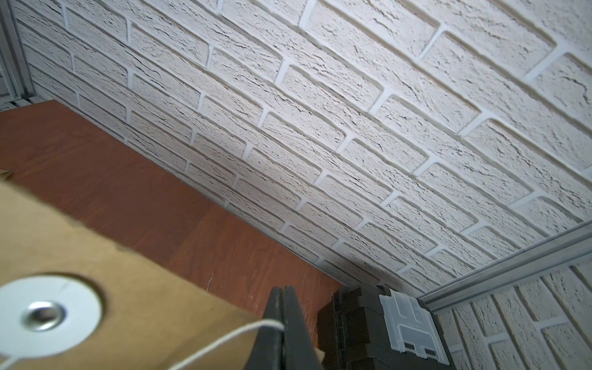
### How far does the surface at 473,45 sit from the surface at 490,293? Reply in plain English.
Straight-line distance, the surface at 490,293 to the surface at 473,45: 42.6 cm.

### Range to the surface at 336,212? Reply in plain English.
From the lens, the surface at 336,212 is about 48.5 cm away.

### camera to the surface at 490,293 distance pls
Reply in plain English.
Seen from the camera, the surface at 490,293 lies at a depth of 40.9 cm.

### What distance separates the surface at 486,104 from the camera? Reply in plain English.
The estimated depth of the surface at 486,104 from the camera is 30.5 cm.

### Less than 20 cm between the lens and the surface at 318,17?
no

